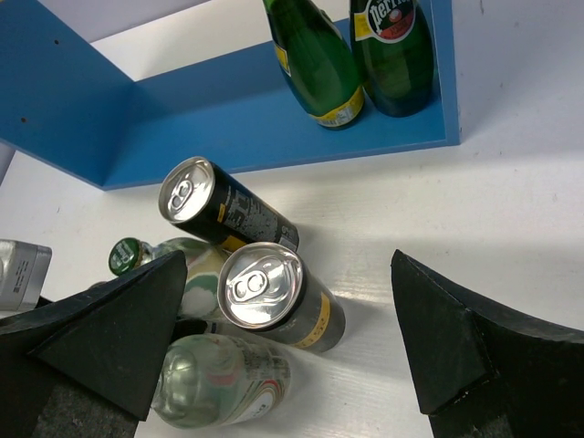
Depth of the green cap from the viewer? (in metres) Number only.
0.240

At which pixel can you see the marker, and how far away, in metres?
No marker in view.

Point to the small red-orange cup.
No small red-orange cup visible.

